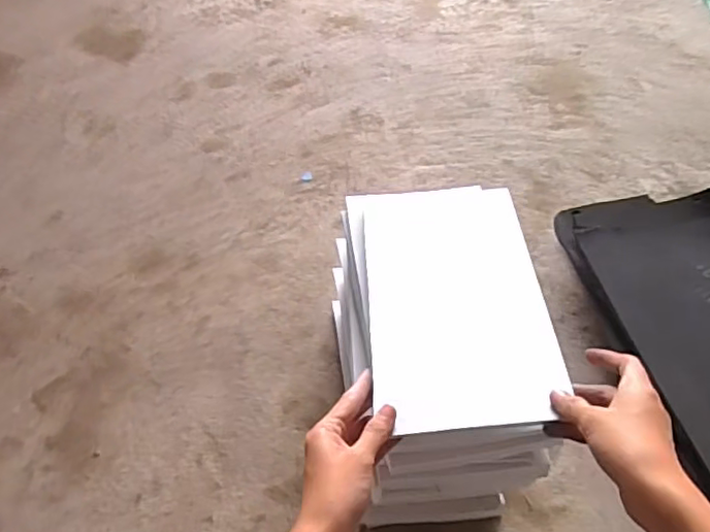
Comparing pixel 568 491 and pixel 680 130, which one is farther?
pixel 680 130

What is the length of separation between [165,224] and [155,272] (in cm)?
8.6

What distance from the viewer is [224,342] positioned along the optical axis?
0.791m

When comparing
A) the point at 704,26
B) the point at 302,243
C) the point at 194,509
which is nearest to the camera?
the point at 194,509

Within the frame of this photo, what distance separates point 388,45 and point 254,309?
0.631 meters

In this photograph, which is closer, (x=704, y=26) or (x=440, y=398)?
(x=440, y=398)

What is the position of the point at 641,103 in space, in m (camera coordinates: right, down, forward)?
(0.494, -0.281, 1.073)

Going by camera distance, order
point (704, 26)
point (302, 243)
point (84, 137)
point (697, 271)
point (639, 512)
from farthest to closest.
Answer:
point (704, 26) → point (84, 137) → point (302, 243) → point (697, 271) → point (639, 512)

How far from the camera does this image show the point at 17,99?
1.072 metres

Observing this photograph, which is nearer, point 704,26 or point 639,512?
point 639,512

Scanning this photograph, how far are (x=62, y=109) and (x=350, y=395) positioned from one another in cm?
84.9

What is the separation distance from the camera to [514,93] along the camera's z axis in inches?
43.10

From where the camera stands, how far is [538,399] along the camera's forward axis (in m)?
0.469

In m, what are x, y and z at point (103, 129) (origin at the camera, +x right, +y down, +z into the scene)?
(-0.420, -0.228, 1.027)

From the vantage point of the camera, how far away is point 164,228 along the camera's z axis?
90.5 cm

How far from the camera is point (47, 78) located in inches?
43.54

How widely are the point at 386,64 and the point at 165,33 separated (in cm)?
44.3

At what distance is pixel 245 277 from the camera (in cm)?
85.4

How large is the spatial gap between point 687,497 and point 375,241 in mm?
344

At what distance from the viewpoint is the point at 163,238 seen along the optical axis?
0.894 metres

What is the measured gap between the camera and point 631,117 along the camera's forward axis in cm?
105.4

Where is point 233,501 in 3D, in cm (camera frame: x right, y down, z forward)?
(-13.3, 25.8, 67.3)

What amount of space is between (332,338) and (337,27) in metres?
0.706
